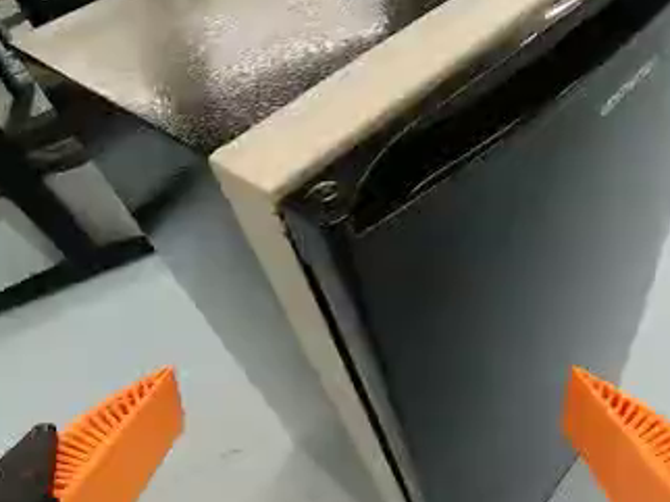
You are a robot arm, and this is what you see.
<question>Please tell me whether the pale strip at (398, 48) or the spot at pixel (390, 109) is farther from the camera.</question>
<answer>pale strip at (398, 48)</answer>
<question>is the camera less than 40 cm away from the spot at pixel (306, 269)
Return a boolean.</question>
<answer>True</answer>
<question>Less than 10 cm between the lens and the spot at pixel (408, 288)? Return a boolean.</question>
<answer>False</answer>
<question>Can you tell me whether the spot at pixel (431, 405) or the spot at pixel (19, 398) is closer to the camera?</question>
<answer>spot at pixel (431, 405)</answer>
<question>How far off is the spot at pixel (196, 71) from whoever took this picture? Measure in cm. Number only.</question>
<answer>31.3</answer>
